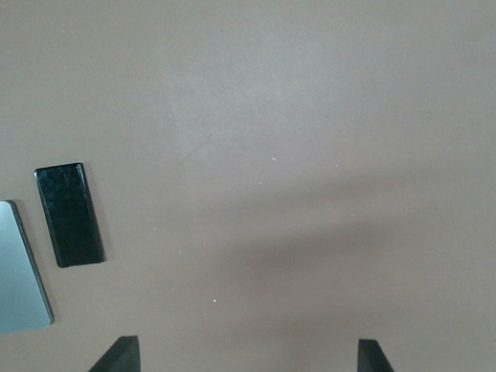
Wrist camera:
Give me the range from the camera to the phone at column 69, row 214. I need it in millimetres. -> 569
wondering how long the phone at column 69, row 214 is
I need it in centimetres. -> 15.9
